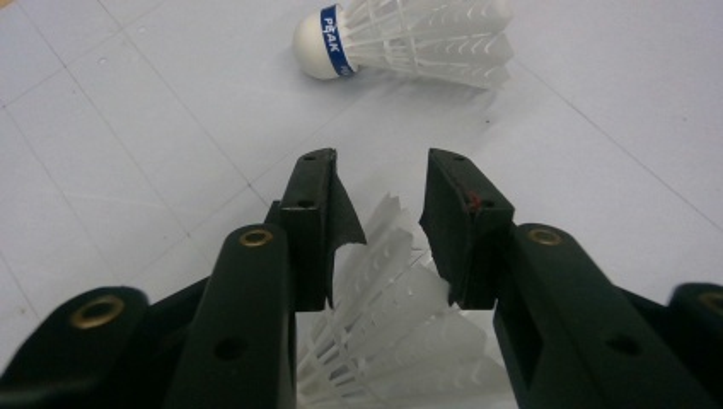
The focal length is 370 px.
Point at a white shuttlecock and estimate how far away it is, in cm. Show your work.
Location: (437, 38)
Edges: (294, 44), (508, 44)
Size in the image = 508 - 294 = 214 px
Real size: about 8.1 cm
Depth = focal length * real size / size in the image = 370 * 8.1 / 214 = 14.0 cm
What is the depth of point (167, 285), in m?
0.140
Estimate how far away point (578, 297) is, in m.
0.061
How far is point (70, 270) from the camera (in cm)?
14.3
